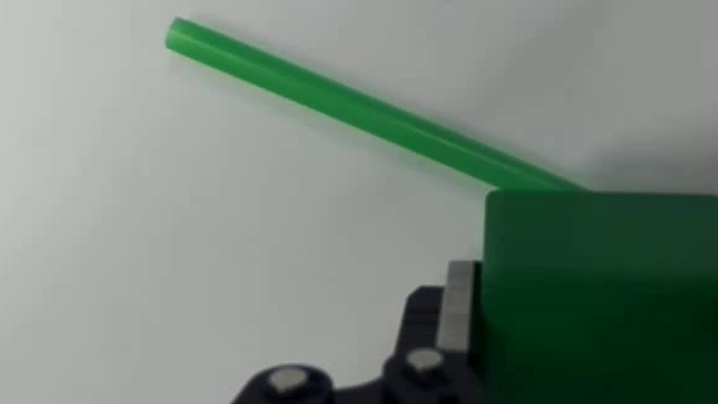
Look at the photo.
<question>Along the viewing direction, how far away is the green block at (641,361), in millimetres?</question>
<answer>143</answer>
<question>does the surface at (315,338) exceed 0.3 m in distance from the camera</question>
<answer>No</answer>
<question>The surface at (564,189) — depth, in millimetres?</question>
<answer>195</answer>
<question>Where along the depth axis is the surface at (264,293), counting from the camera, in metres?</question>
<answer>0.224</answer>
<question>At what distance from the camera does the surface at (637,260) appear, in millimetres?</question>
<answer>145</answer>
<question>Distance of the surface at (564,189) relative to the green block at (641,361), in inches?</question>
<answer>2.4</answer>
